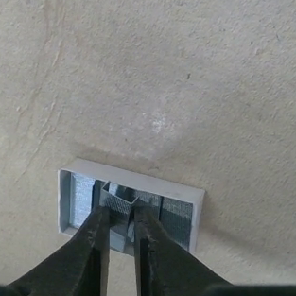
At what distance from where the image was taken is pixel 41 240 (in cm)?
19.1

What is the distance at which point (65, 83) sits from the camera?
0.157m

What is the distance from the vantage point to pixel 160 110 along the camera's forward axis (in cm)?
14.7

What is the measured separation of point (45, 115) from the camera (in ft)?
0.544

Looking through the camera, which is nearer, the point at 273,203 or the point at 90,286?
the point at 90,286

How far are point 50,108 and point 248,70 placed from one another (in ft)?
0.255

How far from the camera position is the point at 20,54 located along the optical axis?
6.32 inches

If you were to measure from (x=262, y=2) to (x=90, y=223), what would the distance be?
0.082m

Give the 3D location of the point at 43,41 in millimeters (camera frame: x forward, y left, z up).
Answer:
(155, 39, 40)

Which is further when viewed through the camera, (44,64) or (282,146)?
(44,64)

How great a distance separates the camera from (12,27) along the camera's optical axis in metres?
0.158

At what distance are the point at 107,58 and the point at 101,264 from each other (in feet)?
0.251

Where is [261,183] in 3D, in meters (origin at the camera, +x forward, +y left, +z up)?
(0.142, -0.038, -0.012)

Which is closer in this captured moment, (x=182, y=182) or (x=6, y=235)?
(x=182, y=182)

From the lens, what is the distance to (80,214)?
6.67 inches

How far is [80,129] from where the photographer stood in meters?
0.162

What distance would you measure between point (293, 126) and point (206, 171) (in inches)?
1.31
